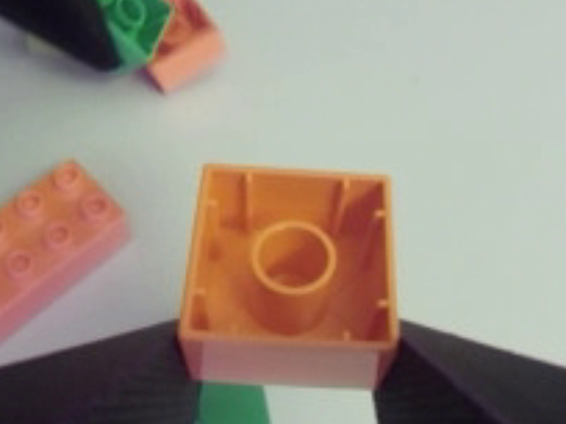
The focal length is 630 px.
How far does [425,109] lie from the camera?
0.278 metres

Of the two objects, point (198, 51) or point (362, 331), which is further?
point (198, 51)

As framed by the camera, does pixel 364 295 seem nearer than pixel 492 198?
Yes

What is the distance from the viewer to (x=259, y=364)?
10.0 centimetres

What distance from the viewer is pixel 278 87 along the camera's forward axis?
0.271m

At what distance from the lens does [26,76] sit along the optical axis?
0.253m

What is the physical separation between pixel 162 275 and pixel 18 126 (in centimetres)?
8.9

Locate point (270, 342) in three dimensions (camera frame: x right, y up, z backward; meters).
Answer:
(-0.002, -0.020, -0.093)

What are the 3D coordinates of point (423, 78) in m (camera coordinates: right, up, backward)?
(0.066, 0.062, -0.288)

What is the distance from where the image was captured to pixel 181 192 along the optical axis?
0.236 metres

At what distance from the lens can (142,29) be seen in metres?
0.233

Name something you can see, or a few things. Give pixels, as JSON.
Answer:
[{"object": "orange square brick", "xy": [295, 270]}]

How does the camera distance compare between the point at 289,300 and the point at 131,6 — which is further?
the point at 131,6

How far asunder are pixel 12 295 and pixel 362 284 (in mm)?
123

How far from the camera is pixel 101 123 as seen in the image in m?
0.247

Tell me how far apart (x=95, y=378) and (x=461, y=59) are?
0.273 m

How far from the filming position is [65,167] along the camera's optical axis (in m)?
0.209

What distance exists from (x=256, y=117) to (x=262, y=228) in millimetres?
145
